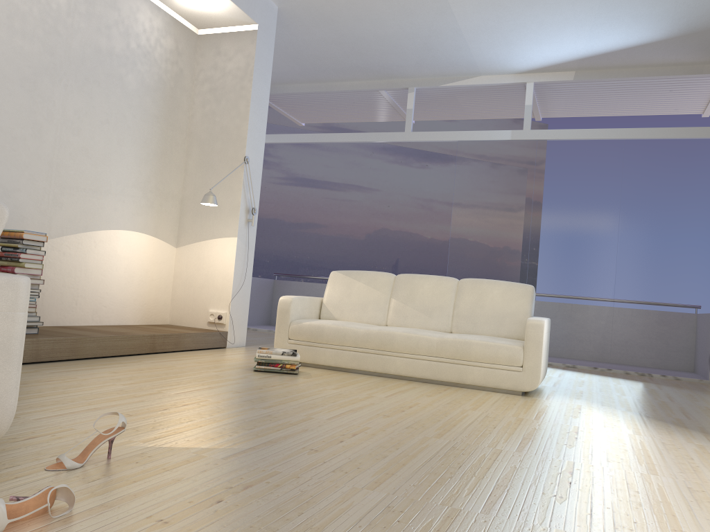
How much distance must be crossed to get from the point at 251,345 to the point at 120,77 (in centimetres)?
290

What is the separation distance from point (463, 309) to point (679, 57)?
4.16 meters

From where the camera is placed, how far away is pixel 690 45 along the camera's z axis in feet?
21.4

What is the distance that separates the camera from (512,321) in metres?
5.02

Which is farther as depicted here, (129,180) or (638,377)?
(638,377)

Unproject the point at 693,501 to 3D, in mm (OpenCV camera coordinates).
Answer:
(1177, 818, 2138)

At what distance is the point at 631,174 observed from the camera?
7200 millimetres

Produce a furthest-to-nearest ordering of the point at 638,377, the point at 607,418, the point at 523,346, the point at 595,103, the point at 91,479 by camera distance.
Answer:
the point at 595,103 → the point at 638,377 → the point at 523,346 → the point at 607,418 → the point at 91,479

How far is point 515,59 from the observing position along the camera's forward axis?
7312mm

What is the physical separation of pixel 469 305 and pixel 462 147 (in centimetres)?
337

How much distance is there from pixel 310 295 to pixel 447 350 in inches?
210

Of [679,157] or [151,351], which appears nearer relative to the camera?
[151,351]

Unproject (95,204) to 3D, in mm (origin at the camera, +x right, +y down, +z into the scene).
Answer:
(-2212, -523, 5239)

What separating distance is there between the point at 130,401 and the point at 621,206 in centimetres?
612

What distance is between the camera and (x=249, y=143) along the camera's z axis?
20.1ft

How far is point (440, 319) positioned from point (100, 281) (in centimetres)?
296

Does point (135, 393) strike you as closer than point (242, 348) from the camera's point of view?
Yes

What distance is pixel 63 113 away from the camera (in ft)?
16.0

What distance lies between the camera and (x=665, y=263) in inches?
275

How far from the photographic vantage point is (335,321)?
202 inches

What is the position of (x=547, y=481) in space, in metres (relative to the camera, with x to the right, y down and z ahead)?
(0.70, 0.78, 2.22)

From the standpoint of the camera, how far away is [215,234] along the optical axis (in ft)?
20.1

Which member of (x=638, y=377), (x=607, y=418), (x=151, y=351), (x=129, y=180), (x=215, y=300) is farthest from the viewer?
(x=638, y=377)
